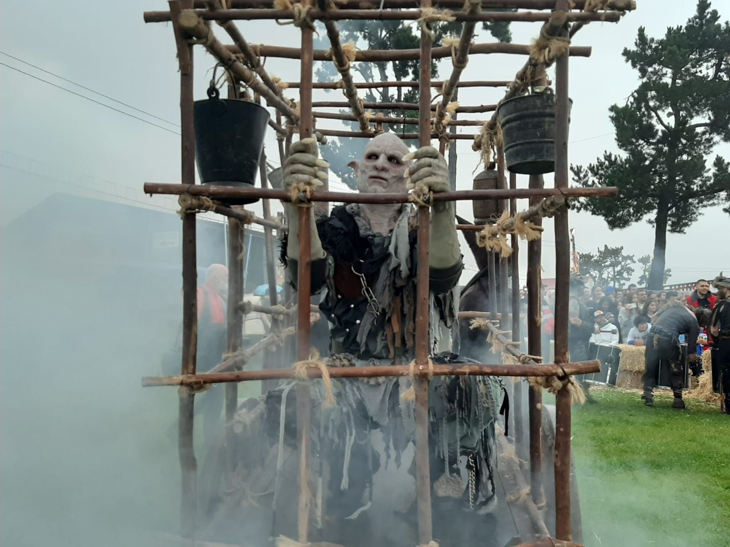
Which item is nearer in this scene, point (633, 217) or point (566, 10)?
point (566, 10)

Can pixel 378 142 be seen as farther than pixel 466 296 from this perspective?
No

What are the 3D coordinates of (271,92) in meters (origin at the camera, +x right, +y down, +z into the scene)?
(-0.57, -1.09, 3.20)

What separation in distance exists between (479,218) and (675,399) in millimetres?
6312

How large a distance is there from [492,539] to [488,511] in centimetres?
20

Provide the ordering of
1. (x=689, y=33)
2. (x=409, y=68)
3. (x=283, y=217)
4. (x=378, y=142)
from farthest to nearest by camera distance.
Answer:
(x=689, y=33), (x=409, y=68), (x=283, y=217), (x=378, y=142)

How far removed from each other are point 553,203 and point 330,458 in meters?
1.61

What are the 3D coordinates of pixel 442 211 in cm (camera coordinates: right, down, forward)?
(35, -28, 238)

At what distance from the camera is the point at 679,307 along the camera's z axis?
8531 millimetres

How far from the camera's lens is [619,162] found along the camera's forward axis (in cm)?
1722

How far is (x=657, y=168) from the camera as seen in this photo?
1695 centimetres

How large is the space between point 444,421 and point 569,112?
1507 mm

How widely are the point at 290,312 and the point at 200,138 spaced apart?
1.80m

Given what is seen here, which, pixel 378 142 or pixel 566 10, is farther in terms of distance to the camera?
pixel 378 142

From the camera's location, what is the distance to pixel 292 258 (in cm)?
261

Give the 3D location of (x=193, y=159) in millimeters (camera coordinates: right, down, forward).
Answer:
(-736, -490, 2273)

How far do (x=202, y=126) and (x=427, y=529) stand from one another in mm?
1990

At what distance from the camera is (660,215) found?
1716 cm

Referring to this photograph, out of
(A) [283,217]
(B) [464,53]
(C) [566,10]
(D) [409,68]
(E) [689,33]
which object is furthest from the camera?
(E) [689,33]

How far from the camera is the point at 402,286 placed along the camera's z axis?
2922 mm

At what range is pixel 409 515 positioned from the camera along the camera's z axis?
251 centimetres

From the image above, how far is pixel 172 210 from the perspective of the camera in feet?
17.7

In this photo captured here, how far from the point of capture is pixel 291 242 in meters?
2.53
